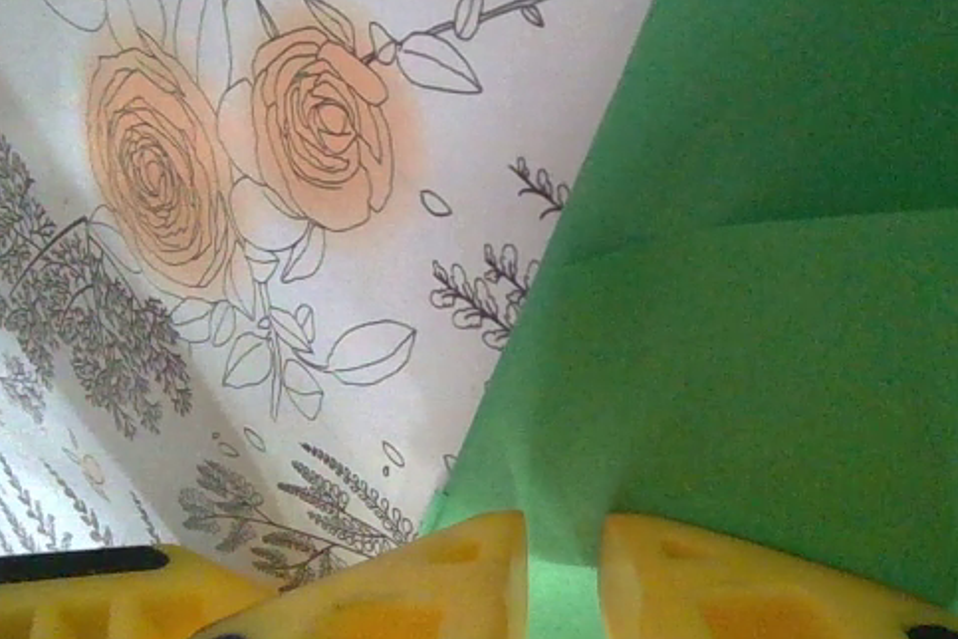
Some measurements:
How do I reposition the tool tip sideways and up or down so it's aimed at the green paper at pixel (925,4)? Tell me briefly.
Answer:
I'd say 1.0in to the right and 2.5in up.
How far from the camera would you say the green paper at pixel (925,4) is? Tell me briefly.
Answer:
2.2in.
